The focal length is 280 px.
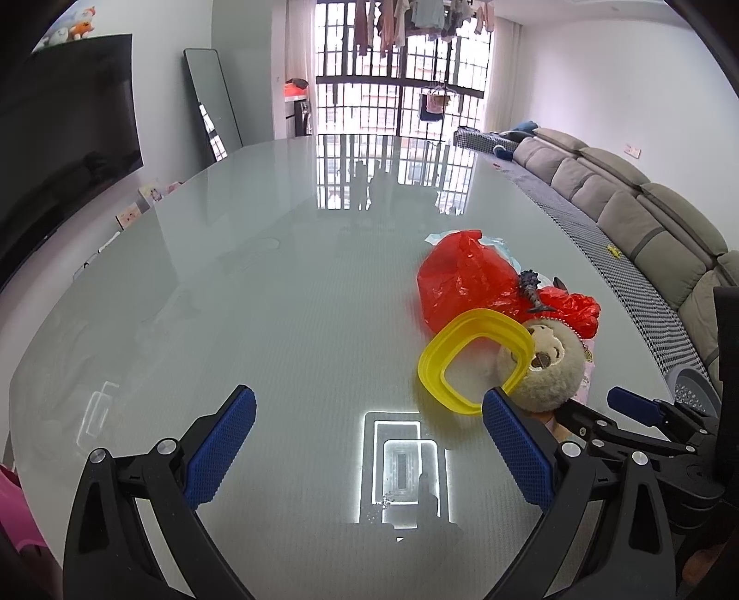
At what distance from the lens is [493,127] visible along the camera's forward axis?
2.88 meters

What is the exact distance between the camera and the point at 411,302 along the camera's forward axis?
0.848ft

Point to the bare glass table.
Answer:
(277,300)

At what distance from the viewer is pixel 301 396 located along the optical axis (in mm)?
185

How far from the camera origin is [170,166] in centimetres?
126.2

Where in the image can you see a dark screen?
[65,139]

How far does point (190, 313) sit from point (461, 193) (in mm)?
482

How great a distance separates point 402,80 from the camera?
2726 mm

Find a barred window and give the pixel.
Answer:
(397, 69)

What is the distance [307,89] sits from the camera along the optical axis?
2517 mm

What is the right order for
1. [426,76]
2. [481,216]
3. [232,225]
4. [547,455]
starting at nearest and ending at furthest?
1. [547,455]
2. [232,225]
3. [481,216]
4. [426,76]

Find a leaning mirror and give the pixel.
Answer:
(213,102)

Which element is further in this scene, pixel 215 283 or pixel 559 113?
pixel 559 113

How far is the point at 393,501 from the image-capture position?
13.6 cm

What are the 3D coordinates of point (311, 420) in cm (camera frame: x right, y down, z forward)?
(-3.8, 7.3, 17.2)

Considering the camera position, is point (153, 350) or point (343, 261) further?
point (343, 261)

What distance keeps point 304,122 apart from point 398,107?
133.2 cm

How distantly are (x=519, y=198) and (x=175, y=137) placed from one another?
1.92 m

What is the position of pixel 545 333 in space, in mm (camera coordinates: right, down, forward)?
(125, 17, 175)

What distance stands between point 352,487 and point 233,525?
0.255ft

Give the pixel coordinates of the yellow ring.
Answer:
(471, 360)

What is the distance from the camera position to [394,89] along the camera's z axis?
283.8 centimetres
